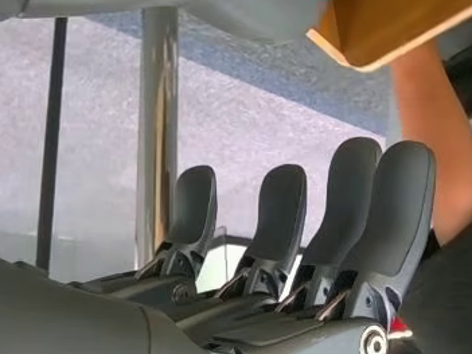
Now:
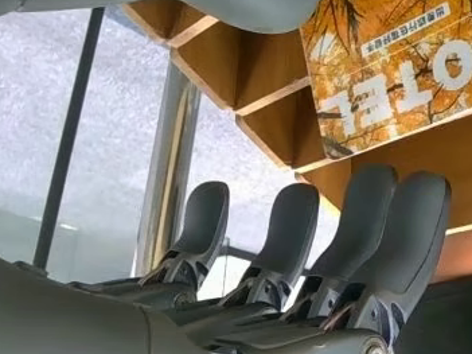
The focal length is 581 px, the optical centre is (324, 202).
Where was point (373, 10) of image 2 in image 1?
out of view
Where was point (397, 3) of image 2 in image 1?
out of view
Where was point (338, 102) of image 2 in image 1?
out of view
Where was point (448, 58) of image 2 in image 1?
out of view
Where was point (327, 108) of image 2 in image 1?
out of view
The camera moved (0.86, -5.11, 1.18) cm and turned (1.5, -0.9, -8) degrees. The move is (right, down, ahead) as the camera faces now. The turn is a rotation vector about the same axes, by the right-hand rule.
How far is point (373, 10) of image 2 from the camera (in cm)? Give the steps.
Same point in image 1: out of view, so can't triangulate
Depth by eye ≈ 13.3 cm
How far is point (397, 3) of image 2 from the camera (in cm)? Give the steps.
Same point in image 1: out of view, so can't triangulate
Depth by eye ≈ 12.9 cm
